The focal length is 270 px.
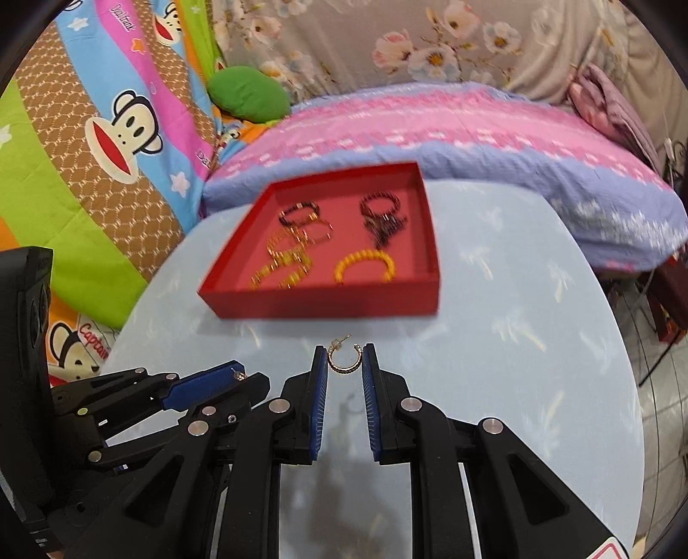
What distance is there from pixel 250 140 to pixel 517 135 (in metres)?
0.755

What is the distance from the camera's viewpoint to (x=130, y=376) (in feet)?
0.366

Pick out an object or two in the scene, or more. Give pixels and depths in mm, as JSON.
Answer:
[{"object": "round table", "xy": [538, 387], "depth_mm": 162}, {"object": "red tray", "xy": [327, 303], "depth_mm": 235}]

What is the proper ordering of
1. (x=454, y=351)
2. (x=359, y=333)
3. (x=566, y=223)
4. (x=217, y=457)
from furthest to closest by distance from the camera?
1. (x=566, y=223)
2. (x=359, y=333)
3. (x=454, y=351)
4. (x=217, y=457)

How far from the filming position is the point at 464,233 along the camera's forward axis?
29.5 cm

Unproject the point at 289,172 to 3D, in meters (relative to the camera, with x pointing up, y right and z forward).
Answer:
(0.229, -0.110, 0.479)

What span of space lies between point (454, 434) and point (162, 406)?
14.2 cm

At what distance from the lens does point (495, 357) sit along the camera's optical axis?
0.191 meters

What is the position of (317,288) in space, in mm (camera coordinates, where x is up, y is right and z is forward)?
(1, -23, 220)

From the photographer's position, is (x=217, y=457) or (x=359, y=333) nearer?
(x=217, y=457)

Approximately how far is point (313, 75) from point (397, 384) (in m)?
1.282

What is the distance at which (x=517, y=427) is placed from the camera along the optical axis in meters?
0.149

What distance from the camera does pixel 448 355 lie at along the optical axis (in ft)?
0.673

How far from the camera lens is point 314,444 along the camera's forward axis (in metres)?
0.069

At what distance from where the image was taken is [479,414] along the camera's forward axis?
0.544 feet

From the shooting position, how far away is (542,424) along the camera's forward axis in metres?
0.142

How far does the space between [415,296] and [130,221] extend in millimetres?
498

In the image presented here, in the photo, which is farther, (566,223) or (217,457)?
(566,223)
